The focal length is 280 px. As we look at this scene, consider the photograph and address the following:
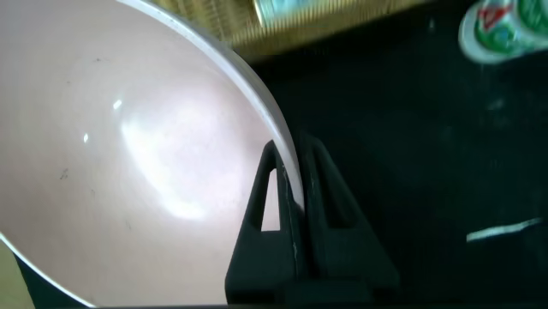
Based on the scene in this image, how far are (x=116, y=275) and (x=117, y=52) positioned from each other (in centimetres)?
11.5

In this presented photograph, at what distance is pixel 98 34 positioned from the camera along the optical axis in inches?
4.79

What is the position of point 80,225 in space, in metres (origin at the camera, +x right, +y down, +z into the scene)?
(-0.105, 0.040, 0.152)

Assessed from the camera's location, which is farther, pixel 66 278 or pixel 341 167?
pixel 341 167

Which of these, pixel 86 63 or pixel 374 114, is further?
pixel 374 114

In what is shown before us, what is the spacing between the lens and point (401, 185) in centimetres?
25.5

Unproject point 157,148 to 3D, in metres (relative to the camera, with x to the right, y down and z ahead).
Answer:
(-0.062, -0.003, 0.155)

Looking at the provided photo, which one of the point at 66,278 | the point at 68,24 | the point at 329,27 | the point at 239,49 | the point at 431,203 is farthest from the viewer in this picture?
the point at 431,203

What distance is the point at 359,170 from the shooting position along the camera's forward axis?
257 millimetres

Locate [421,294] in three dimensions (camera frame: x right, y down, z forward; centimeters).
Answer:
(14.8, 13.6, 26.5)

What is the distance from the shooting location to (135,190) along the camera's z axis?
0.162 metres

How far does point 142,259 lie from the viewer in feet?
0.507

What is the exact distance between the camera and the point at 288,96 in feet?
0.842

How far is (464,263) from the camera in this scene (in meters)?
0.257

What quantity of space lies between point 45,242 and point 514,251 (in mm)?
360

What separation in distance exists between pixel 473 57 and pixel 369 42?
0.287 feet

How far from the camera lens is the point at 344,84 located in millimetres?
251

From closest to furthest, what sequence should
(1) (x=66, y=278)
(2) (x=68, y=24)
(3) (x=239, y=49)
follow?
(2) (x=68, y=24) → (1) (x=66, y=278) → (3) (x=239, y=49)

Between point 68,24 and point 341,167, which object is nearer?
point 68,24

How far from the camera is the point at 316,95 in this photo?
25.5 centimetres

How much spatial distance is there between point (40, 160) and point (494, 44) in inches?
11.96

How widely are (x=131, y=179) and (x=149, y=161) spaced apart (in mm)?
16
